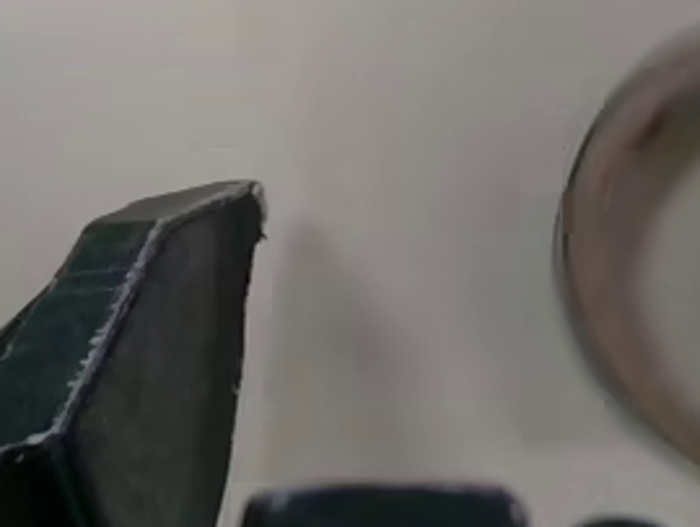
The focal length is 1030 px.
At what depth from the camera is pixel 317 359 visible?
0.375ft

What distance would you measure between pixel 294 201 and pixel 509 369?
30 millimetres

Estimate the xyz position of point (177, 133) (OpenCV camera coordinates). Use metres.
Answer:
(-0.019, -0.015, 0.119)

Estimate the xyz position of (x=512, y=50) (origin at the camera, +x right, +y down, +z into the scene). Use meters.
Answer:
(0.018, -0.024, 0.114)

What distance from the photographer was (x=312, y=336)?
0.376 feet

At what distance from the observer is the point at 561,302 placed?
0.11m

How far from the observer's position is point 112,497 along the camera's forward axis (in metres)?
0.07

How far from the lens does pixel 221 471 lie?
0.09 m

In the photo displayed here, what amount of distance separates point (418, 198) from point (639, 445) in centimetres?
3.6

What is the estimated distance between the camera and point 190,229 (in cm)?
8.4

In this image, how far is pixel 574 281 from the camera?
0.11 meters

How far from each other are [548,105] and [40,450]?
71 mm

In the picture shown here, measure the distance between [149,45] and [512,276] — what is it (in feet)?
0.16

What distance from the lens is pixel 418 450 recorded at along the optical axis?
0.11m

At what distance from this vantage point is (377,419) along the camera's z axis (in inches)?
4.45

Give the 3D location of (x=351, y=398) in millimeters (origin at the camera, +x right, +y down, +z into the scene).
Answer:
(0, 14, 113)

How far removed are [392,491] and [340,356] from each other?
0.184 feet
